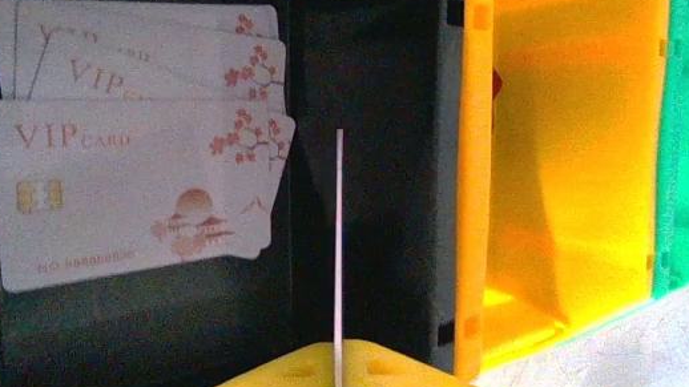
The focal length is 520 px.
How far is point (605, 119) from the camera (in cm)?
22.3
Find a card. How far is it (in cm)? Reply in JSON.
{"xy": [109, 188], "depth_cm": 16.1}
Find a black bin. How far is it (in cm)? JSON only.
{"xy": [47, 377], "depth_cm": 15.9}
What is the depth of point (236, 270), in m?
0.191
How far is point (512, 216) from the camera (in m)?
0.261
